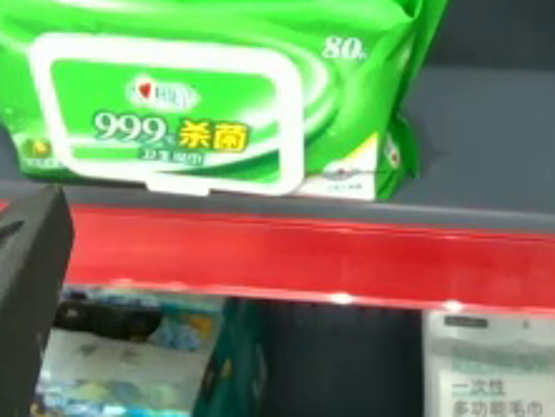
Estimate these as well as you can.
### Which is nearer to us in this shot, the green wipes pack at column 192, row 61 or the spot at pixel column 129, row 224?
Going with the green wipes pack at column 192, row 61.

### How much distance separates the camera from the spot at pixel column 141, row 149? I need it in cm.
It's roughly 36.8 centimetres from the lens.

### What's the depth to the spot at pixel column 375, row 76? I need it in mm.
Roughly 336 millimetres.

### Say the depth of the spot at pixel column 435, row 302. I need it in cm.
Looks like 38.1 centimetres.

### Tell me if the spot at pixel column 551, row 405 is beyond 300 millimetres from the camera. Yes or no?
Yes.

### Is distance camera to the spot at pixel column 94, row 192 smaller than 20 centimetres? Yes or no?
No.

